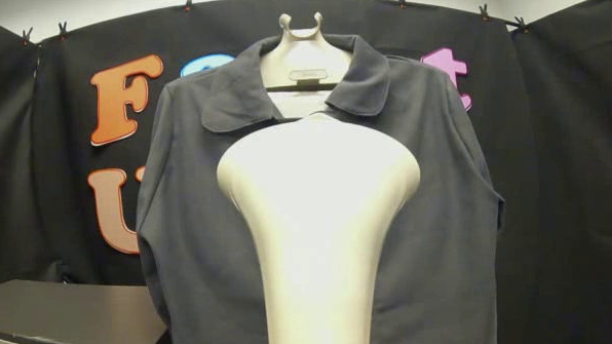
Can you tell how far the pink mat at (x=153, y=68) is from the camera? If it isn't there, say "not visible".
not visible
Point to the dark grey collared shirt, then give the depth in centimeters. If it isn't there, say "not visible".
(x=442, y=247), 38.0 centimetres
